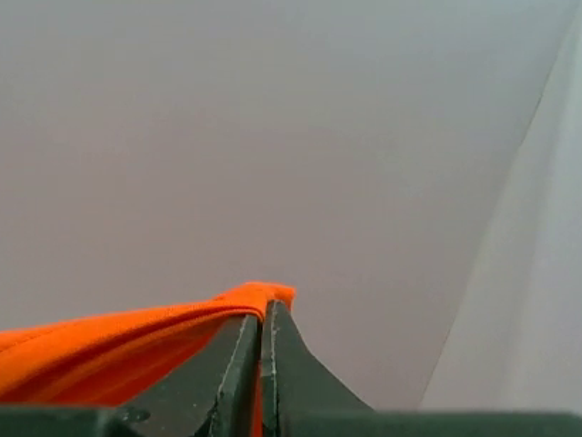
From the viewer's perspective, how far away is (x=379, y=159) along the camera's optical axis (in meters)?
0.82

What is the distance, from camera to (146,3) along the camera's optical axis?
78.9cm

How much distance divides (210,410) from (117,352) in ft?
0.18

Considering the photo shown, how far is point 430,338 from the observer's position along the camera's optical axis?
87.1 cm

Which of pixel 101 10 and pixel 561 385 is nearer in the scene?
pixel 561 385

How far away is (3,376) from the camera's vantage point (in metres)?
0.12

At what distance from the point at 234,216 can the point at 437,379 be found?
40.3cm

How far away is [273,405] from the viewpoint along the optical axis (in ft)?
0.26

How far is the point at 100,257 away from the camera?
0.86m

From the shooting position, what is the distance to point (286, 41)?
2.609ft

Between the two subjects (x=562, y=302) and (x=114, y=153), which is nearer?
(x=562, y=302)

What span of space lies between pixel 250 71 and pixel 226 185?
0.17 metres

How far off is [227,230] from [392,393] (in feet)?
1.23

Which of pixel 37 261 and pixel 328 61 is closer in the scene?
pixel 328 61

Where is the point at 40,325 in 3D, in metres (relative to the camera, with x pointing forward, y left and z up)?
(0.883, 0.405, -0.173)

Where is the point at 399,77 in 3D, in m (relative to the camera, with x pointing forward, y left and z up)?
(0.801, -0.154, 0.199)

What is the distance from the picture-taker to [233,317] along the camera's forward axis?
0.13 meters

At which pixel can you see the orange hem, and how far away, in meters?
(244, 307), 0.125 meters
